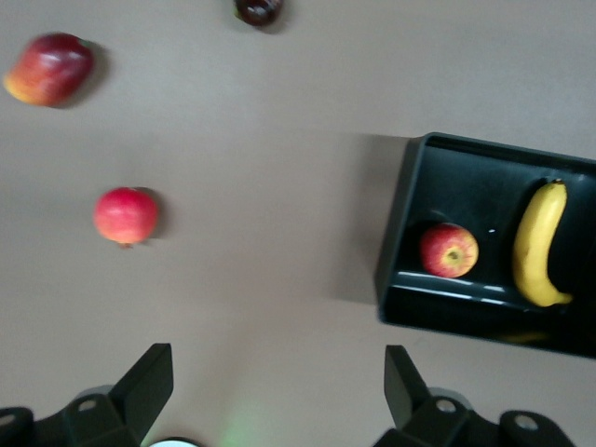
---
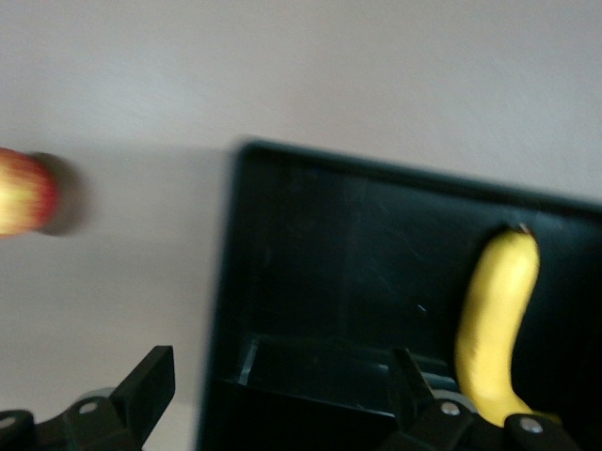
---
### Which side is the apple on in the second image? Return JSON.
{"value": "left"}

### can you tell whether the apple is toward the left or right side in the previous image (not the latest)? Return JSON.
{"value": "right"}

